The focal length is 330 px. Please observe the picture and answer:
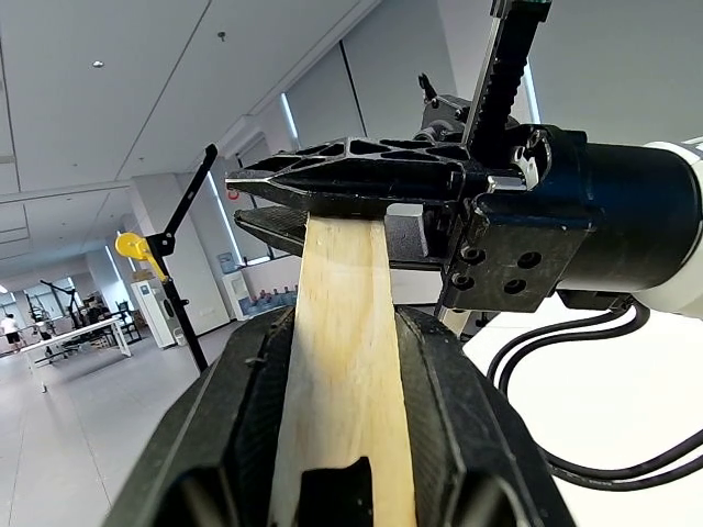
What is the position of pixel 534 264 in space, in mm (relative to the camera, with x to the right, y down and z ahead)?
(60, -8, 109)

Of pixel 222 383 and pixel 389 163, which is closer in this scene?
pixel 222 383

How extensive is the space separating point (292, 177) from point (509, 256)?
0.256 feet

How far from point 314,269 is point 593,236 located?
0.307ft

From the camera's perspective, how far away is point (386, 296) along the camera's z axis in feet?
0.314

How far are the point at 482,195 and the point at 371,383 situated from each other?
0.067 meters

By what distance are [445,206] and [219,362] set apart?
94mm

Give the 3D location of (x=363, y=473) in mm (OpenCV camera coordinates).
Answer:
(2, 39, 69)

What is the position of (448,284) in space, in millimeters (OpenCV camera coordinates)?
(34, -1, 117)

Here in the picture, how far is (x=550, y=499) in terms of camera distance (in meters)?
0.053

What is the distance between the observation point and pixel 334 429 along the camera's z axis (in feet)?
0.243

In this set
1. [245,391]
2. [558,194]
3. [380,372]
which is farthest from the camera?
[558,194]

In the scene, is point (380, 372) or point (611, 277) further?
point (611, 277)

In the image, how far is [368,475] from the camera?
0.226 feet

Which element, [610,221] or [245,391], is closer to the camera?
[245,391]

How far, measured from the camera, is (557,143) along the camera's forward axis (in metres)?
0.113

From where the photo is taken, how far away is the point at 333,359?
8.4 cm

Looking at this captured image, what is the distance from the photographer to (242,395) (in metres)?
0.061

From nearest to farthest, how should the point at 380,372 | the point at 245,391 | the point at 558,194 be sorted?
the point at 245,391 < the point at 380,372 < the point at 558,194

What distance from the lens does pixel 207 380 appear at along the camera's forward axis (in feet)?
0.214

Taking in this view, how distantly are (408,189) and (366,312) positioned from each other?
5.2 cm

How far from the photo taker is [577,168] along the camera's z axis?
109 mm

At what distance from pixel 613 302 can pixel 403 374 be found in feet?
0.403
